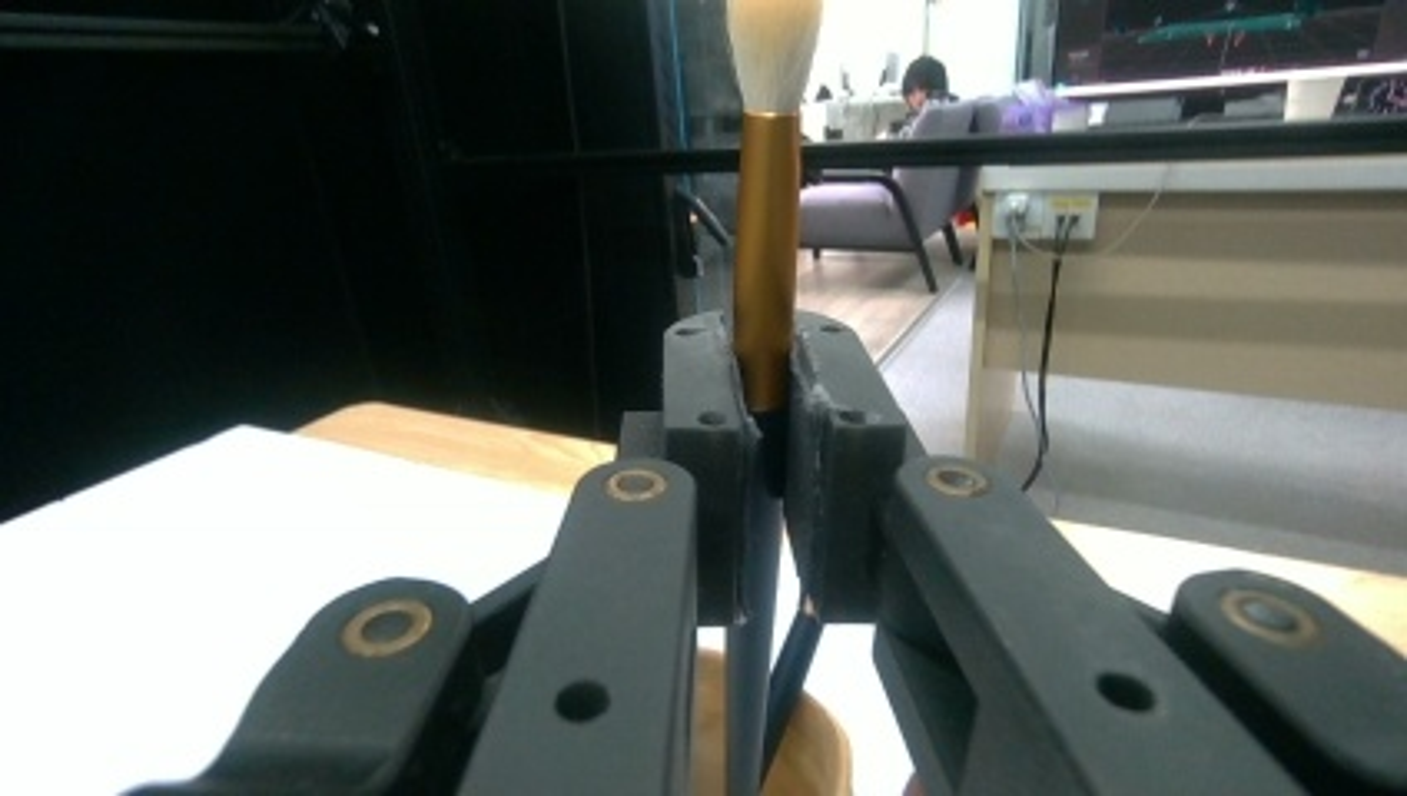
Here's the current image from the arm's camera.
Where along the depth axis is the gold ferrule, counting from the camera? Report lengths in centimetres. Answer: ~10cm
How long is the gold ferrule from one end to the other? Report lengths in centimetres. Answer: ~4cm
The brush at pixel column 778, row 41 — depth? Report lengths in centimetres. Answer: ~9cm
